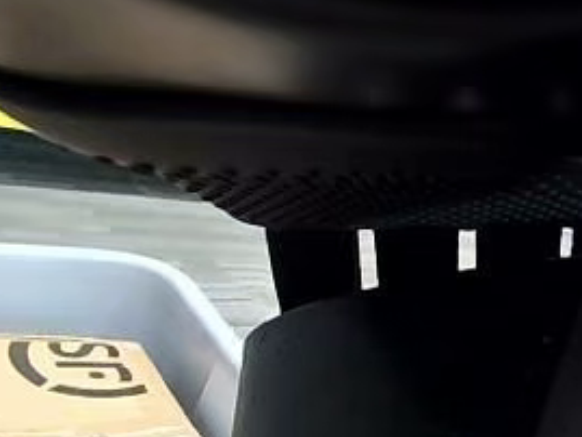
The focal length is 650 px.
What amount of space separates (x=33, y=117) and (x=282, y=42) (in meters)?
0.026

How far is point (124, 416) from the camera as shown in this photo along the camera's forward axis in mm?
423

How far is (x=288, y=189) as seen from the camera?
78 millimetres

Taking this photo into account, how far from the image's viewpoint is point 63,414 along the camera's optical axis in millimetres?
416

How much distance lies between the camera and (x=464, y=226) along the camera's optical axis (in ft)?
0.286

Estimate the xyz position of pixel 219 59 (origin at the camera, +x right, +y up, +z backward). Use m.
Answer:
(-0.005, 0.012, -0.060)

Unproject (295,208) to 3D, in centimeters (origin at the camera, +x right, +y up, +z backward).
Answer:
(0.1, 0.1, -8.4)

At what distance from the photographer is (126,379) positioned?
0.455 metres

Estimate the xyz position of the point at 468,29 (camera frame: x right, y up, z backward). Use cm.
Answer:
(1.4, 1.4, -5.3)

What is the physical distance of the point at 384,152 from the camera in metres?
0.065

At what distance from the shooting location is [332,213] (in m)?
0.085

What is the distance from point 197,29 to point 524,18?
0.082ft

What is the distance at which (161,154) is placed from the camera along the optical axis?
0.070 meters

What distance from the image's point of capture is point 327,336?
0.104 m
